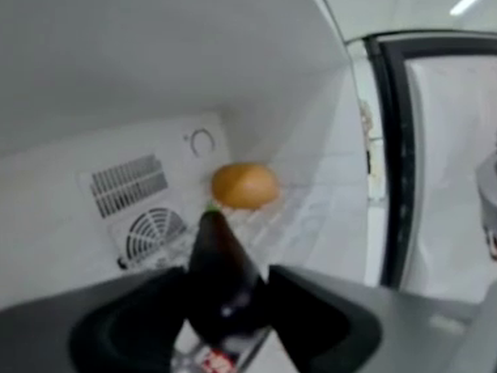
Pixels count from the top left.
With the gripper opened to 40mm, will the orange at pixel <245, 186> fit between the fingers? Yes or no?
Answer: no
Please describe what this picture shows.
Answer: A dark gripper holds a dark bottle-shaped object inside what appears to be a white refrigerator, with a rounded orange-brown item resting on a wire shelf near vented panels.
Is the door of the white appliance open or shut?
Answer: The door is open.
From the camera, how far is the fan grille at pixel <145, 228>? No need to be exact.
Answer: 205mm
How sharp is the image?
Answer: Rather blurry and soft.
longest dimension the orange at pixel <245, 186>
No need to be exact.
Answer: 83mm
